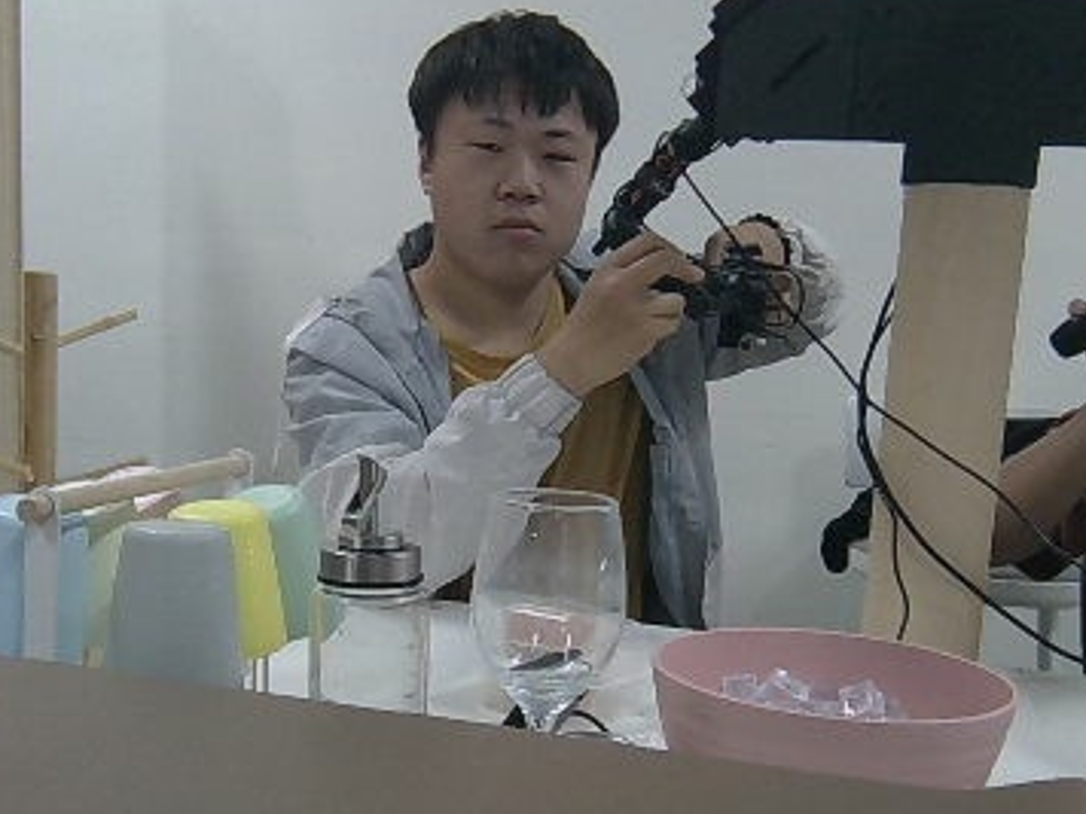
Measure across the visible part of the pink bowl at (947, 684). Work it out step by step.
Physical size ~ 17.9 cm
Edges: (654, 677), (1007, 728)
Size in the image = sqrt((1007 - 654)**2 + (728 - 677)**2) = 357 px
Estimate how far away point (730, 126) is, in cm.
114.2
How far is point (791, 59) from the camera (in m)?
1.116
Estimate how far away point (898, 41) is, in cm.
108.8
